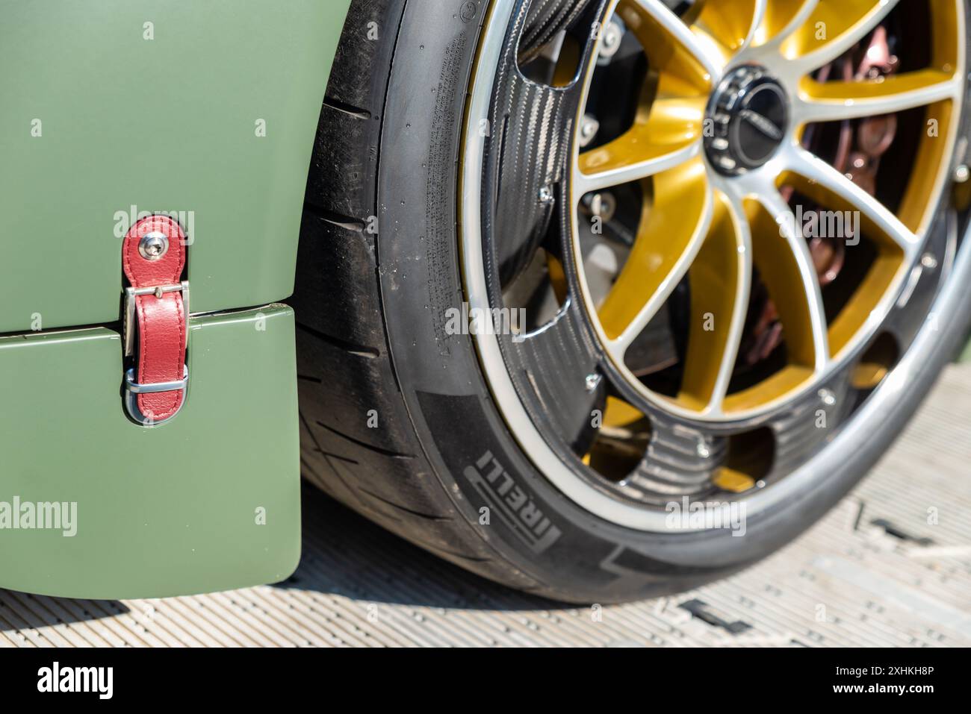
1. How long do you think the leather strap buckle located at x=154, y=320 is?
Roughly 13 cm.
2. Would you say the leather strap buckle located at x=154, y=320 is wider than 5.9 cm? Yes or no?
No.
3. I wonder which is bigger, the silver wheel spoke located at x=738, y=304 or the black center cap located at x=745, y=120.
The silver wheel spoke is the bigger object.
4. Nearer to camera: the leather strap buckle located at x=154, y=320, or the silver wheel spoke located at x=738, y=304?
The leather strap buckle is closest.
